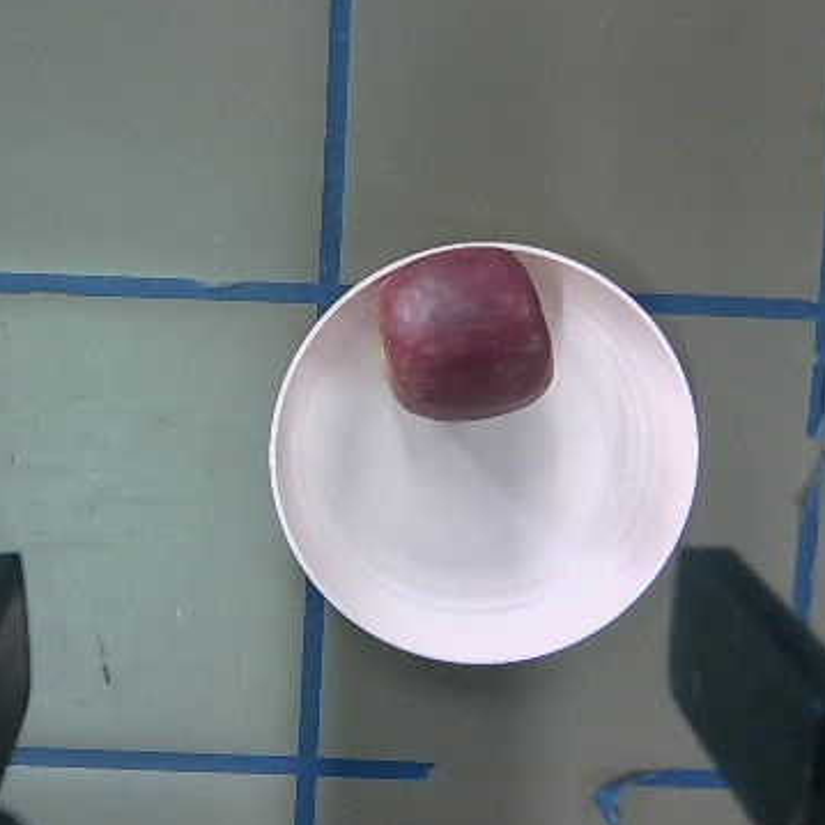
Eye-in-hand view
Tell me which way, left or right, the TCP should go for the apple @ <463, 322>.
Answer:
Pretty sure it's right.
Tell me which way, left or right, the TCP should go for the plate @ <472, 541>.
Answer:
Pretty sure it's right.
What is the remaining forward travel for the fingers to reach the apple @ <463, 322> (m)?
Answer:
Around 0.290 m forward.
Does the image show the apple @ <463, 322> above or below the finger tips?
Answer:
In the image, the apple @ <463, 322> is above the finger tips.
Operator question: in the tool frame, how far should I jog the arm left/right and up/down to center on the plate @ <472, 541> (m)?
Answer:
It's 0.079 m right and 0.143 m down in the gripper's frame.
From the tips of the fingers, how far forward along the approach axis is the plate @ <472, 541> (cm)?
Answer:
34.4 cm.
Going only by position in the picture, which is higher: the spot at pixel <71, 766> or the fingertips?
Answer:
In the picture, the fingertips appear higher than the spot at pixel <71, 766>.
